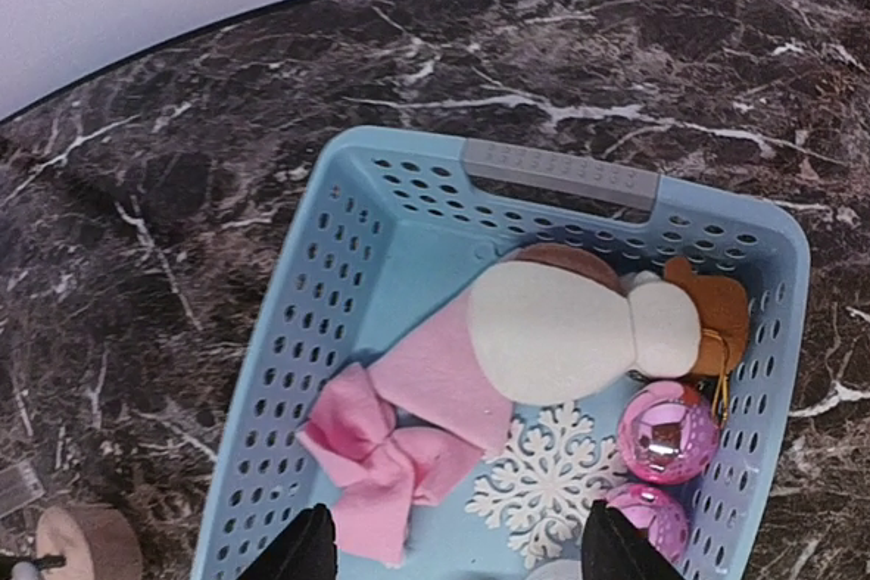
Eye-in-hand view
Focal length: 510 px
If a visual-servo error is the white snowflake's pixel position minus the pink felt bow's, does the x part of that error point right or left? -> Right.
Camera's-eye view: which sideways move, right or left, would carry the gripper clear of the white snowflake? -> Left.
